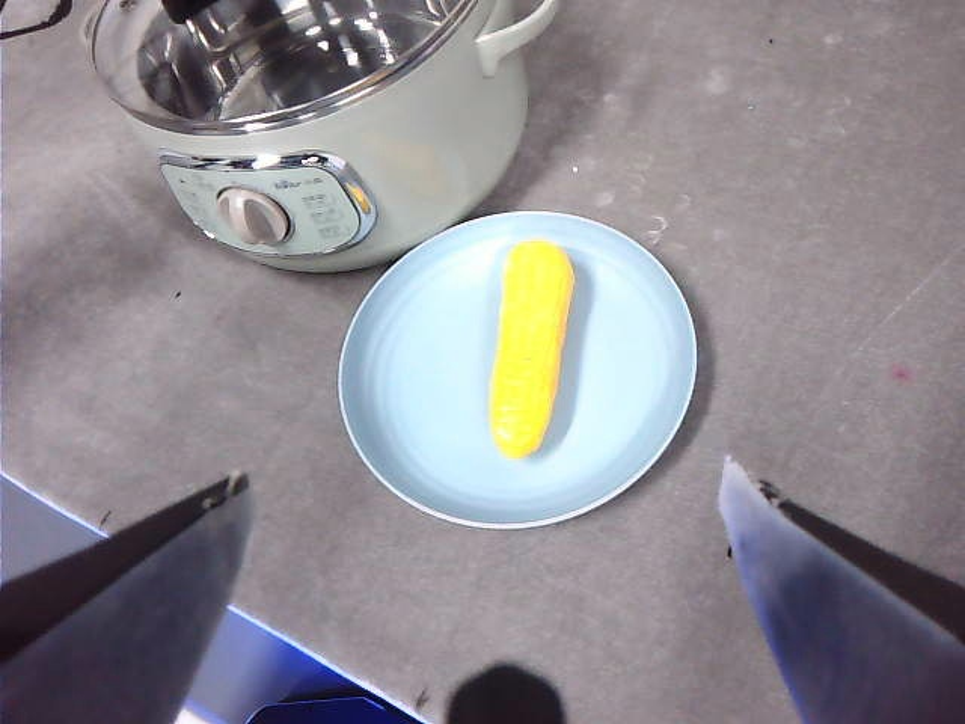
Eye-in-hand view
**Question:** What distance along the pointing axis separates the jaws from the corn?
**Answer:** 22.3 centimeters ahead.

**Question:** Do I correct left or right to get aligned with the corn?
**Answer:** I'm going with right.

